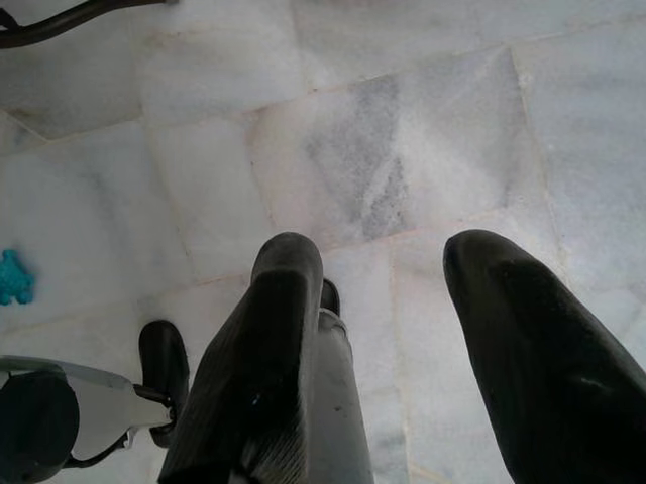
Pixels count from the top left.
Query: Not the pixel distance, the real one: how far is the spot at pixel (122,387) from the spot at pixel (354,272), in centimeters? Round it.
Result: 35 cm
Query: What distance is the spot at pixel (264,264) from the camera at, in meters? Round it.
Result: 0.08 m
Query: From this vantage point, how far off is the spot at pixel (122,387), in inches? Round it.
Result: 17 in
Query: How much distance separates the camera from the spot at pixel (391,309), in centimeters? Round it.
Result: 63 cm
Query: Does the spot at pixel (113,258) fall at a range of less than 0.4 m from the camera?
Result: no
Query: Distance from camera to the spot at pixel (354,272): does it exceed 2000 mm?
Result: no
